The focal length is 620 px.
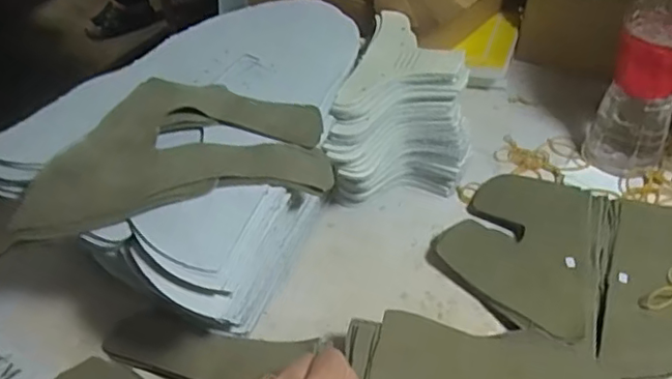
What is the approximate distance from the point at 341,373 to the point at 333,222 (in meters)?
0.179

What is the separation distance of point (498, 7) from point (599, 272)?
338mm

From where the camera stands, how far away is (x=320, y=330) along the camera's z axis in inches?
17.20

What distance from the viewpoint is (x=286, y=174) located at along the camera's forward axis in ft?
1.264

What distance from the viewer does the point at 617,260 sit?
440mm

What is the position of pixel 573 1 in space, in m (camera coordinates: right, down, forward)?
(0.219, -0.174, 0.574)

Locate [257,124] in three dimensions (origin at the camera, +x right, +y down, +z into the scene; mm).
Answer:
(-52, -42, 405)

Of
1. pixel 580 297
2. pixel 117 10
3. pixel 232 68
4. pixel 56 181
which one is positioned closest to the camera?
pixel 56 181

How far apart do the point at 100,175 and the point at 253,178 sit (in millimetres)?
96

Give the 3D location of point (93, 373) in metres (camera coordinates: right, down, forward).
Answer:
(-0.157, 0.119, 0.399)

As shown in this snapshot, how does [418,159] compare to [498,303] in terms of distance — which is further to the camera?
[418,159]

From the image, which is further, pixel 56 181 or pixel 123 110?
pixel 123 110

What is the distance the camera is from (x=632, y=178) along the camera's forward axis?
0.516 m

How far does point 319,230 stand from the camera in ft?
1.629

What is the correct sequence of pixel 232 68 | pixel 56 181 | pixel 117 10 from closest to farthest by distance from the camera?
pixel 56 181 → pixel 232 68 → pixel 117 10

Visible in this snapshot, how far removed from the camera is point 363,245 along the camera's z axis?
19.08 inches

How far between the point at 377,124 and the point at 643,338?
225 millimetres

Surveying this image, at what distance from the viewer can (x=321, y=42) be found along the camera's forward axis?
487 mm

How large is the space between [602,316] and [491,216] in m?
0.113

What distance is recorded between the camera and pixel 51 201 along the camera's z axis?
1.200 ft

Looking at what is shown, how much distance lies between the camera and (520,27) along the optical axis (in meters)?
0.627

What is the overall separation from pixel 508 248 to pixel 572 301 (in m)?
0.061

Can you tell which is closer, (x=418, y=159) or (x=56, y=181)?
(x=56, y=181)
